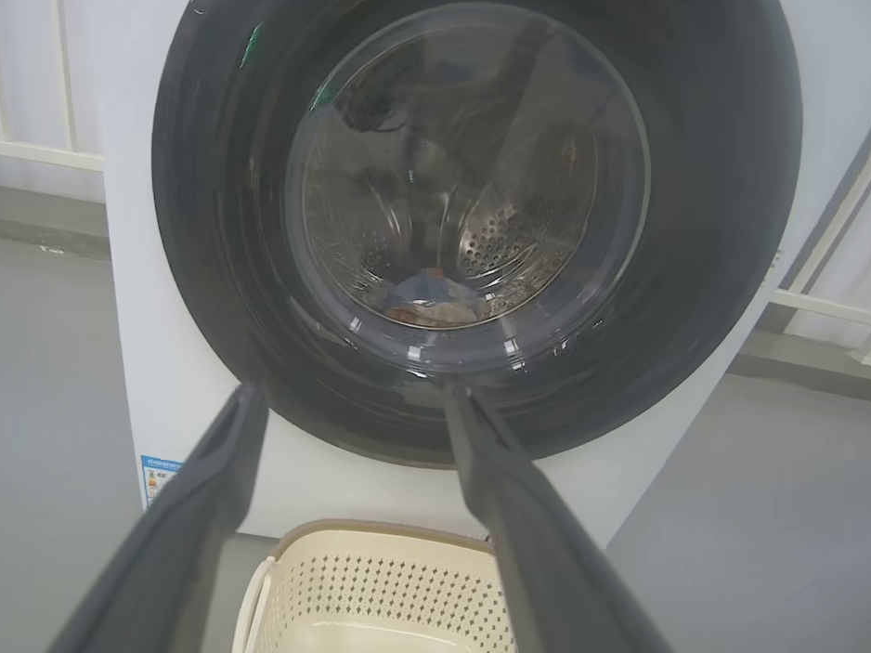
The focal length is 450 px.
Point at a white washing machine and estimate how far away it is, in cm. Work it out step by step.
Location: (469, 182)
Edge pixels: (113, 265), (787, 265)
Size in pixels = 787 - 113 = 674 px
Actual size ~ 59.9 cm
Depth = focal length * actual size / size in pixels = 450 * 59.9 / 674 = 40.0 cm
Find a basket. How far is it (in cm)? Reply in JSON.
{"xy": [362, 586], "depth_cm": 52.9}
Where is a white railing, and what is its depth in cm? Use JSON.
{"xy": [837, 307], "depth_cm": 142.4}
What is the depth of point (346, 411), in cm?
44.4
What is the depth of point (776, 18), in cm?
26.5
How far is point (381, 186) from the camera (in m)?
0.376
